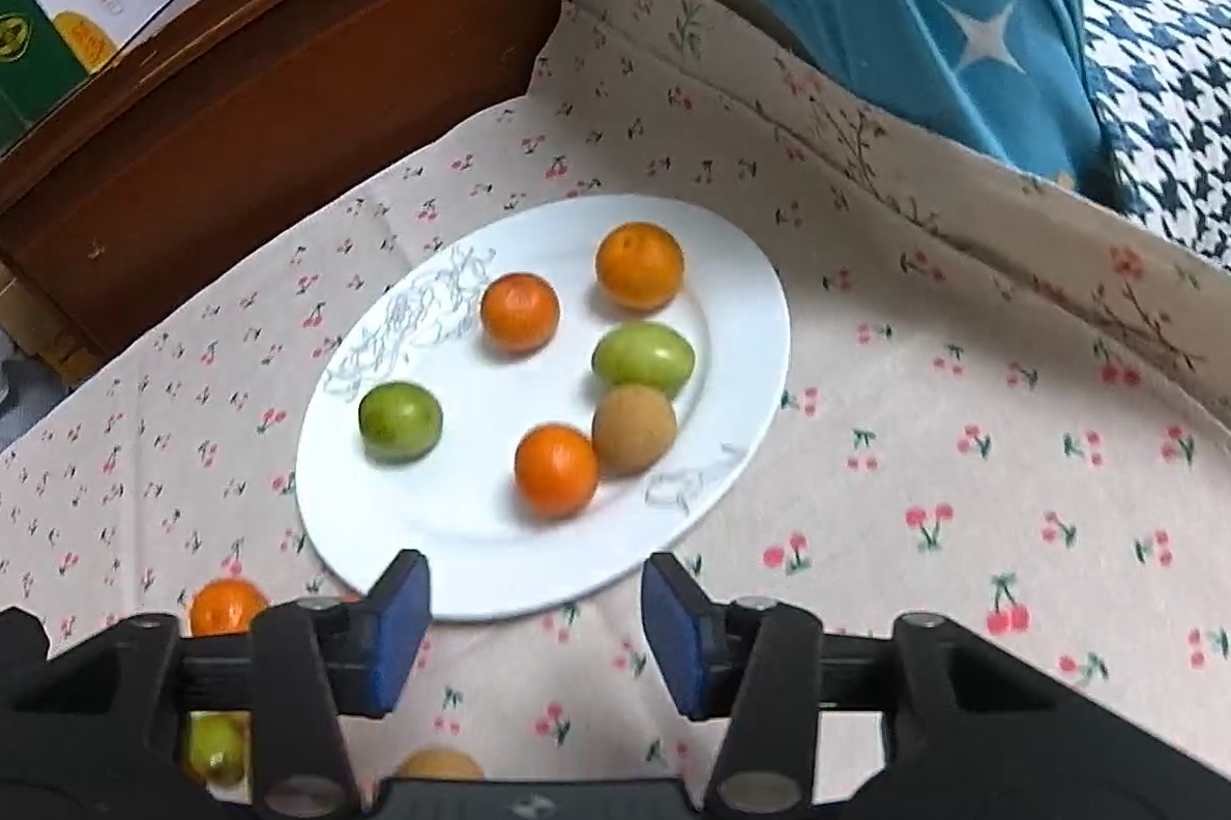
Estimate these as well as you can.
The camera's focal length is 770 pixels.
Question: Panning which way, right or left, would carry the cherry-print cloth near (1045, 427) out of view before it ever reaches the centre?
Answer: Left

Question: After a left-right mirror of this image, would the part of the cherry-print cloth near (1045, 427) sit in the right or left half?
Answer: Left

